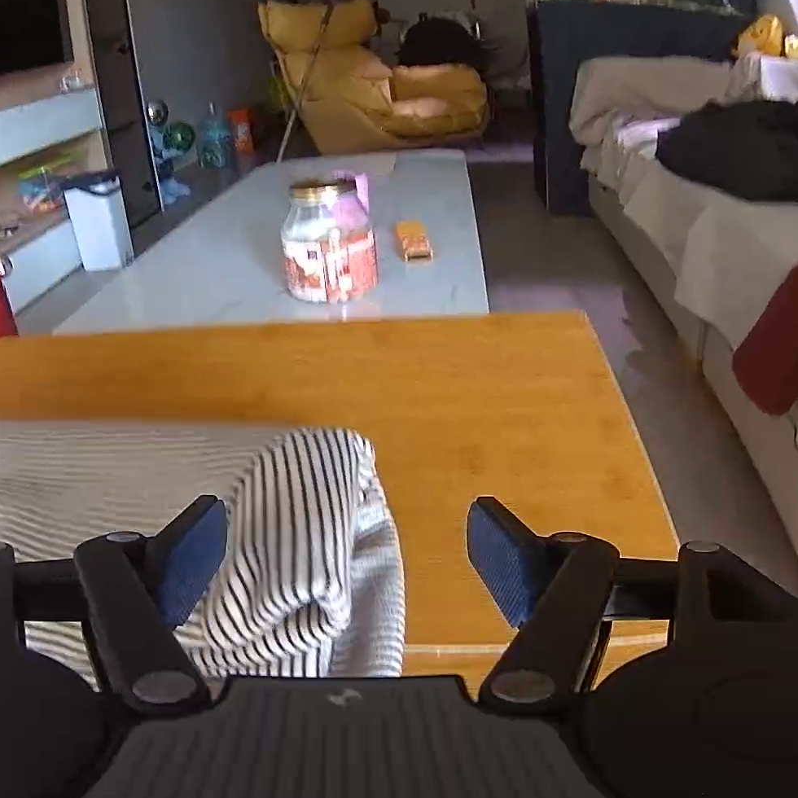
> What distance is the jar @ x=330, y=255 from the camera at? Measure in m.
About 0.736m from the camera.
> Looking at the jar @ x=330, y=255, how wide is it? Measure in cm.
Roughly 11.4cm.
